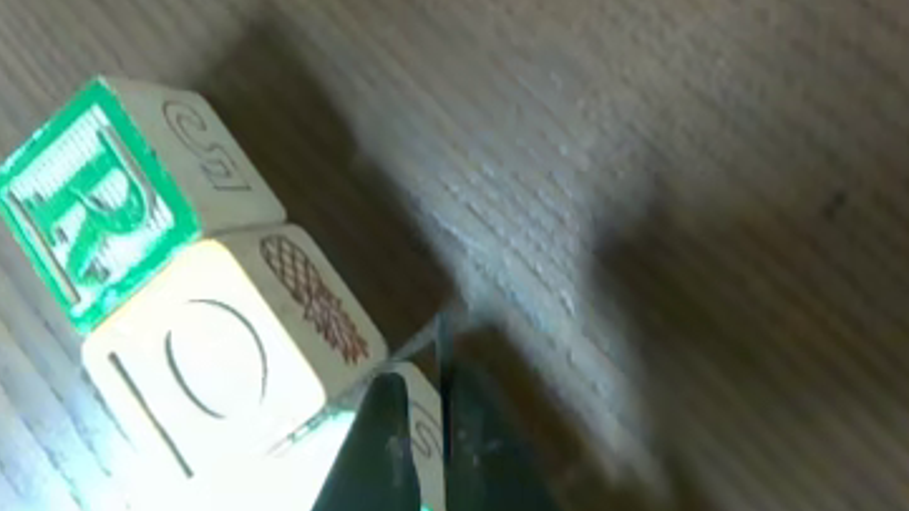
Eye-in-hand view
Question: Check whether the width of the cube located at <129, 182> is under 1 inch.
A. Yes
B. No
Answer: B. No

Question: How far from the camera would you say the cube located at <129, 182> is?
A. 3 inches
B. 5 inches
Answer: B. 5 inches

